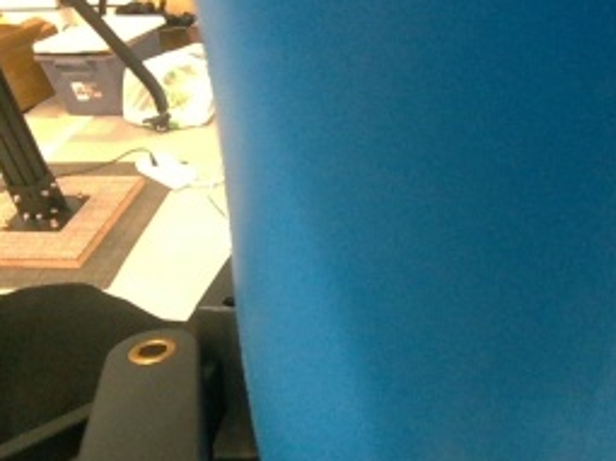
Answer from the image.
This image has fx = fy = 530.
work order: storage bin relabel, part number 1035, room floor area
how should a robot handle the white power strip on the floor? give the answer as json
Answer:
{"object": "white power strip", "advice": ["keep it dry", "don't pull it by the cord", "grip the body gently and avoid the sockets"]}
How far is the spot at pixel (59, 203) from where the picture was taken (feet)?
Answer:
6.9
Need depth of the spot at pixel (119, 179) from the camera. Give it in feet.
Answer:
7.6
camera to the spot at pixel (165, 360) distance pls
Give it in feet.
Answer:
0.3
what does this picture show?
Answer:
a big smooth blue surface fills much of the view up close, with dark gripper parts at the lower left and a room behind with a storage bin, a plastic bag, a power strip and black metal legs on the floor.
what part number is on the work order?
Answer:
the part number is 1035.
